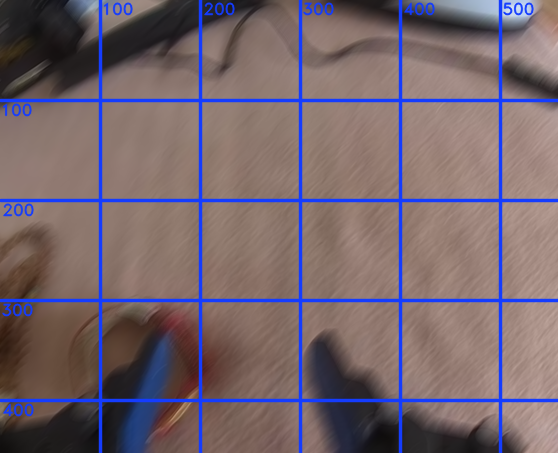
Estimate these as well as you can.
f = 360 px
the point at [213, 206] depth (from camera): 17.6 centimeters
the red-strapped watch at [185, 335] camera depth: 13.2 centimeters
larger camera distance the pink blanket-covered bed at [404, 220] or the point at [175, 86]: the point at [175, 86]
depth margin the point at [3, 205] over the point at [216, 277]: 4.2 centimeters
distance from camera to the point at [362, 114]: 19.3 centimeters
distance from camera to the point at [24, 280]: 16.5 centimeters
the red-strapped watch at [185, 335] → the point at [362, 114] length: 15.0 centimeters
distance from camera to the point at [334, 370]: 9.1 centimeters
